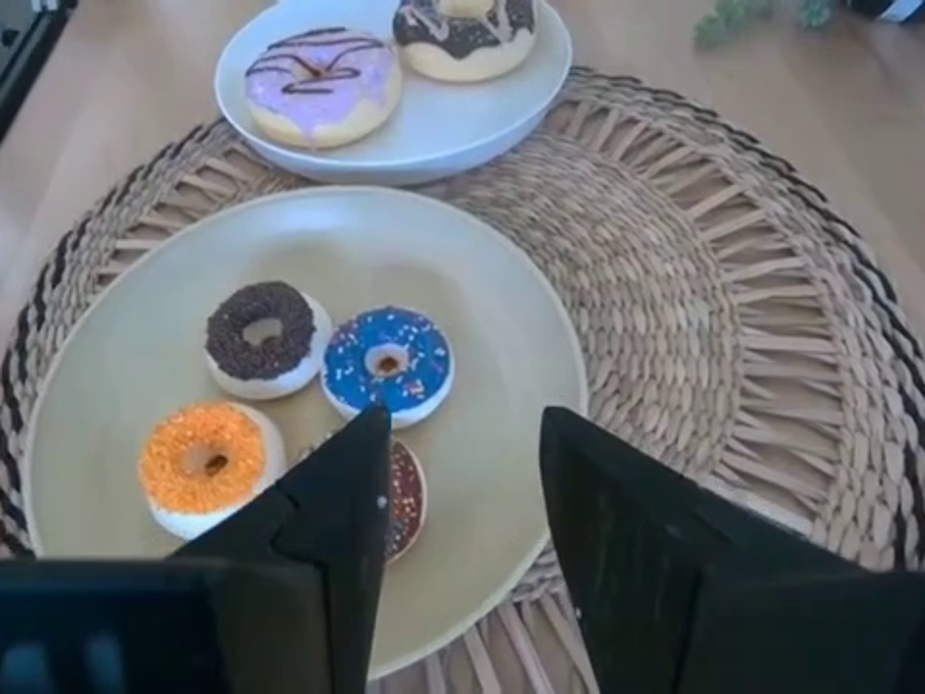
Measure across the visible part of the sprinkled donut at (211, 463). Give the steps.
True size ≈ 4.6 cm
Opposite edges: (149, 502), (264, 418)
Apparent size = √((264 − 149)² + (502 − 418)²) = 142 px
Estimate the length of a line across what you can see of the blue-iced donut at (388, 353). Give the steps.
True size ≈ 4.7 cm
Opposite edges: (327, 353), (451, 378)
Apparent size = √((451 − 327)² + (378 − 353)²) = 126 px
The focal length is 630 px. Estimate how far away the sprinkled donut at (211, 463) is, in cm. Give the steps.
Depth = focal length × true size ÷ apparent size = 630 × 4.6 ÷ 142 = 20.4 cm
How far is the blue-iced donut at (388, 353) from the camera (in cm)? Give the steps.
Depth = focal length × true size ÷ apparent size = 630 × 4.7 ÷ 126 = 23.5 cm
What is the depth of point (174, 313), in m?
0.265
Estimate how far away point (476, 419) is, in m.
0.232
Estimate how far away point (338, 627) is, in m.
0.070
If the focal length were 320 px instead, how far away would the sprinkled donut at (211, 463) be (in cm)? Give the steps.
Depth = focal length × true size ÷ apparent size = 320 × 4.6 ÷ 142 = 10.4 cm
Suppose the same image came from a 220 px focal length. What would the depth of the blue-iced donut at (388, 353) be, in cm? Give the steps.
Depth = focal length × true size ÷ apparent size = 220 × 4.7 ÷ 126 = 8.2 cm
